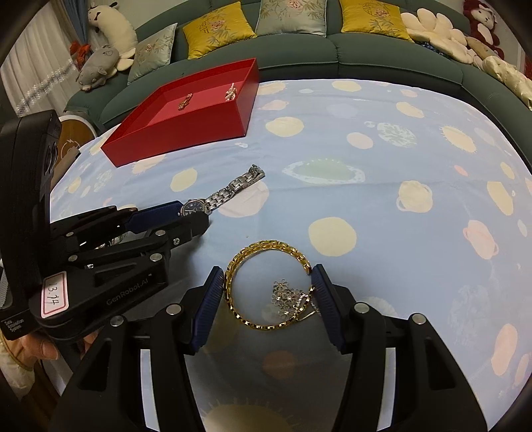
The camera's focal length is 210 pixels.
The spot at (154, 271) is 6 centimetres above the tabletop.
